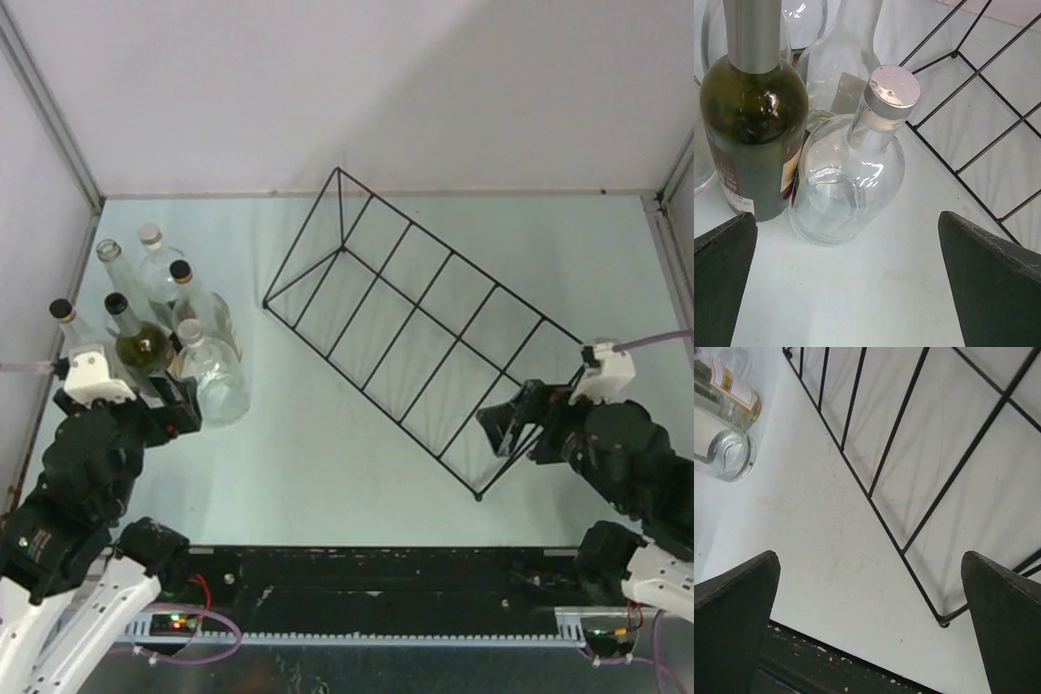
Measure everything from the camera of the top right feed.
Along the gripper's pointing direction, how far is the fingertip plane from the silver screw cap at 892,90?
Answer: approximately 7.6 centimeters
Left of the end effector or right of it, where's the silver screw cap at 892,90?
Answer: right
